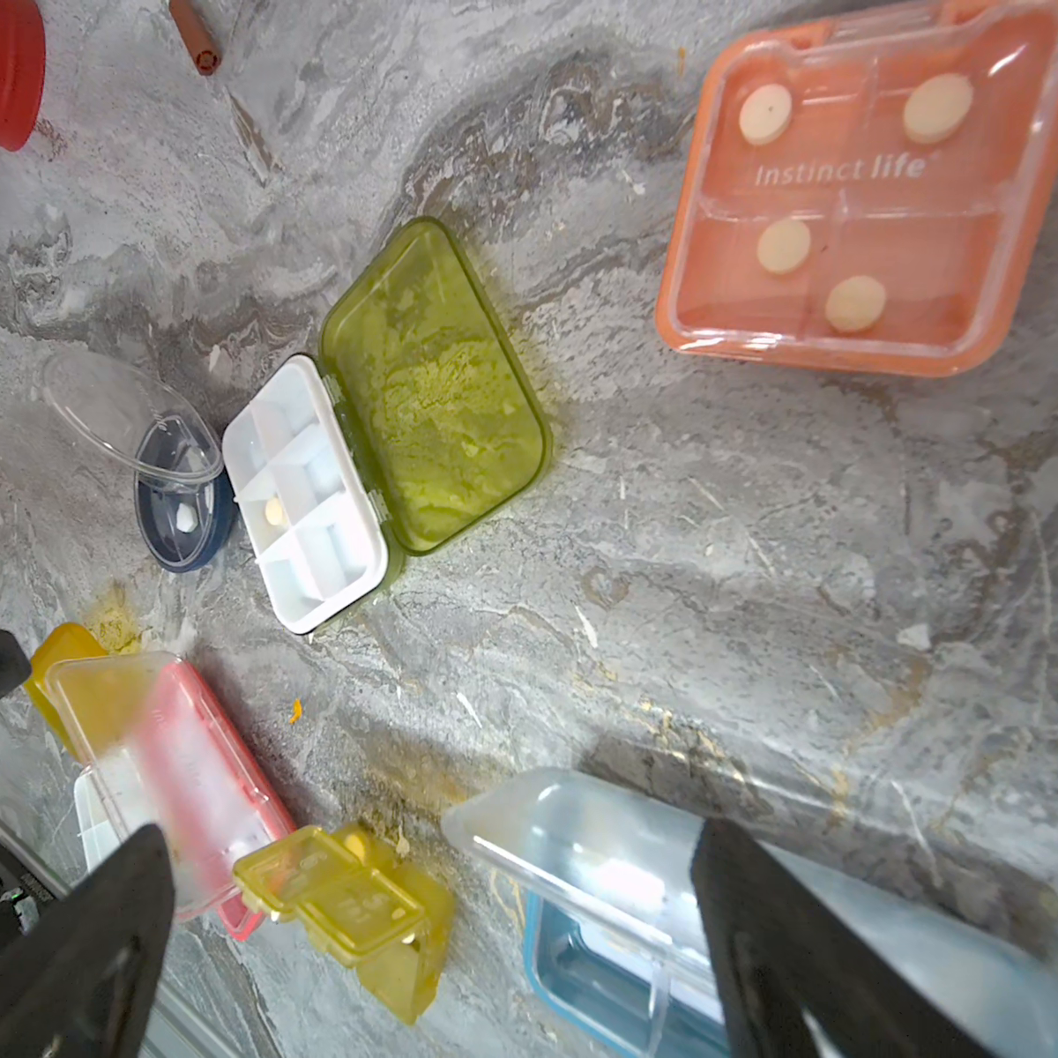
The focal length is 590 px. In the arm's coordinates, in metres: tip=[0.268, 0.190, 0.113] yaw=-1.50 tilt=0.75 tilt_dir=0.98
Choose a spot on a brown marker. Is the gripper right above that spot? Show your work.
Brown marker: pixel (202, 46)
Going straight down, the gripper lands at: (646, 695)
Gap right in the picture ≈ -0.205 m
Gap up in the picture ≈ 0.251 m
Picture right, in the arm's axes = (cos(yaw), sin(yaw)) = (cos(-1.50), sin(-1.50)) = (0.071, -0.997)
Picture up, in the arm's axes = (-sin(yaw), cos(yaw)) = (0.997, 0.071)
Move = gap right × picture right + gap up × picture up = -0.205 × (0.071, -0.997) + 0.251 × (0.997, 0.071) = (0.236, 0.222) m
New position = tip + move = (0.268, 0.190) + (0.236, 0.222) = (0.504, 0.412) m
Length of the move = √(0.236² + 0.222²) = 0.324 m
Lined up (within 0.02 m)? 0.324 ≥ 0.02, so no
